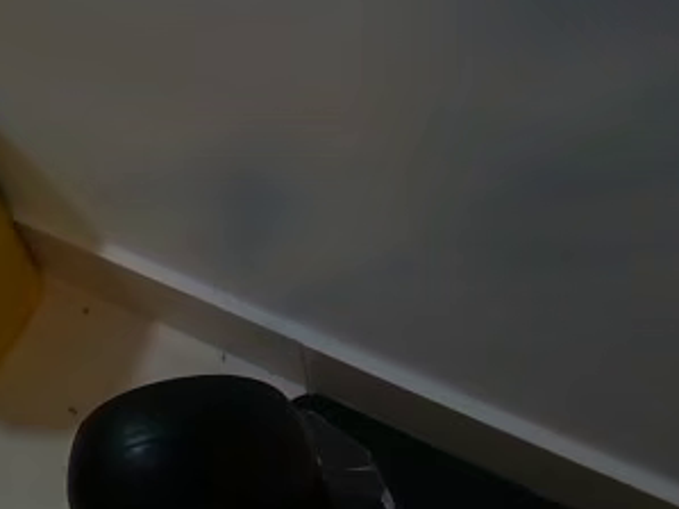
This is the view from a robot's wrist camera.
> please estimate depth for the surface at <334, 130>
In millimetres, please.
523
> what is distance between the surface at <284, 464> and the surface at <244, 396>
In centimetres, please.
0.8
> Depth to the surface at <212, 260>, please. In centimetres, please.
75.4
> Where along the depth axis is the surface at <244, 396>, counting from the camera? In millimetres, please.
87
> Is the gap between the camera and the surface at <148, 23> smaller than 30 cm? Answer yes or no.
No
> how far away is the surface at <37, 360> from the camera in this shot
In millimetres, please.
874
